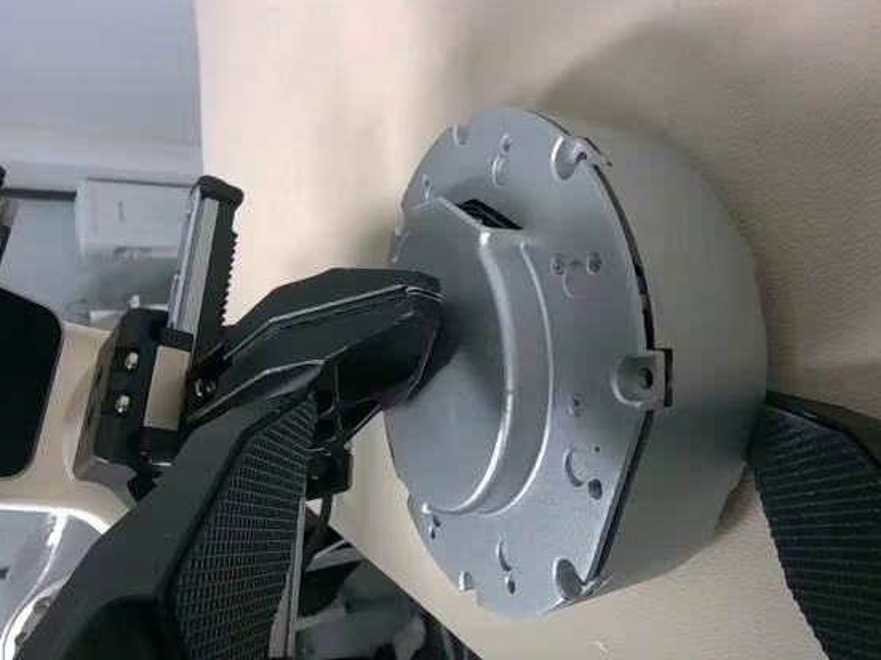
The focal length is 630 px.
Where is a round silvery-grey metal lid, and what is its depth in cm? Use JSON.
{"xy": [514, 445], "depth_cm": 9.7}
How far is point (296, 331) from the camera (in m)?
0.125
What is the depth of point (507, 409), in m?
0.095
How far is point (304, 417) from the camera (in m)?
0.091
